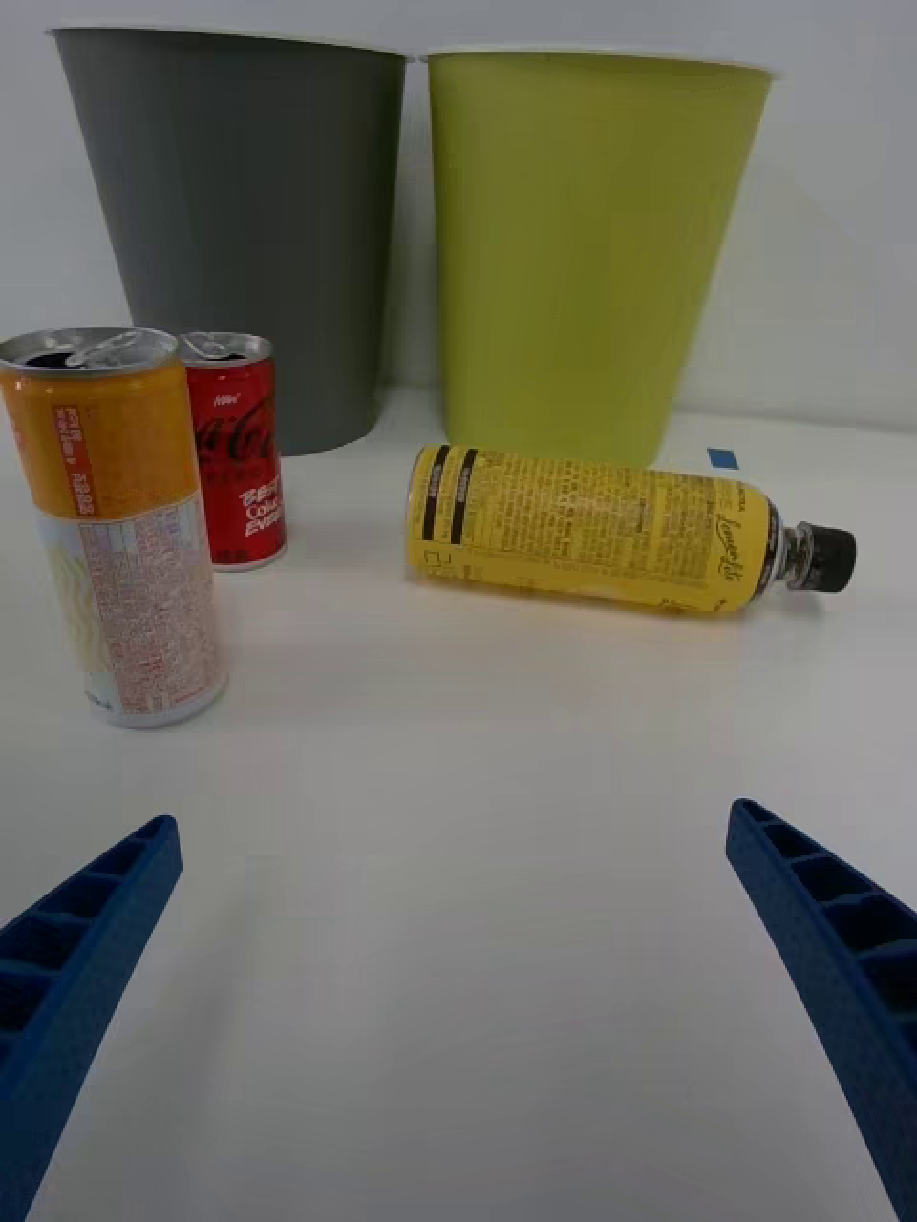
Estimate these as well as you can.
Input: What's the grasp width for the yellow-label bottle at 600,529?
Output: Something like 0.063 m.
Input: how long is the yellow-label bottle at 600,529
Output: Probably 0.205 m.
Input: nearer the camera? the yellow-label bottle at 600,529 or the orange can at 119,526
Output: The orange can, it seems.
